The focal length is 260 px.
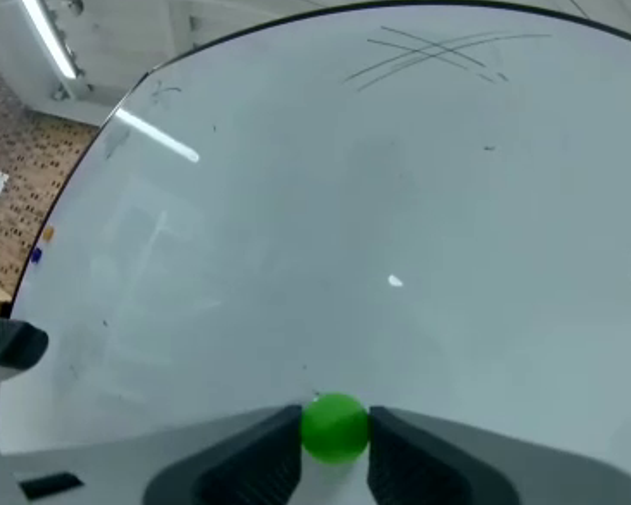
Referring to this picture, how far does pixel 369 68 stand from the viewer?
21.3cm

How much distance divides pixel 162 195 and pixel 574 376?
32.5cm

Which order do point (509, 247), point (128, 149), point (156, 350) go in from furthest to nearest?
point (128, 149) → point (156, 350) → point (509, 247)

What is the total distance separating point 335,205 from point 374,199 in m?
0.02

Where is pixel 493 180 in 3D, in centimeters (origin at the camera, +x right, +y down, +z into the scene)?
(10.3, -4.4, 13.1)

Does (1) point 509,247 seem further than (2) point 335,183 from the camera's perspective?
No

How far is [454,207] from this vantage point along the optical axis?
0.434 ft

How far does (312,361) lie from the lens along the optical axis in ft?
0.41

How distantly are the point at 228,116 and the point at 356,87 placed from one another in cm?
13.1

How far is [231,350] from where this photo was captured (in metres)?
0.14

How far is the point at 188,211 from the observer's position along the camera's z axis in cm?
20.6

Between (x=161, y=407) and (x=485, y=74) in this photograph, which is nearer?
(x=161, y=407)

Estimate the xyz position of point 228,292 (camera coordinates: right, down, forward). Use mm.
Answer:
(-54, 24, 158)

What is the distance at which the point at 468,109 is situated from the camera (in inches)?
6.23

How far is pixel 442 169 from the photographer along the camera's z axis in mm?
145

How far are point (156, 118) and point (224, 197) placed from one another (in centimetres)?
26.9

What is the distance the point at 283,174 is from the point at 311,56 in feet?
0.59

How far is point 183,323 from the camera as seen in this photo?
16.1cm

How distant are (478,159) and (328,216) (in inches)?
3.94

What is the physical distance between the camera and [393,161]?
0.519 feet

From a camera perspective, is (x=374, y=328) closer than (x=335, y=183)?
Yes

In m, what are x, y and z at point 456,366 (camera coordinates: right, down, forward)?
(0.063, 0.051, 0.101)

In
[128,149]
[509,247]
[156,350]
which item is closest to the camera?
[509,247]
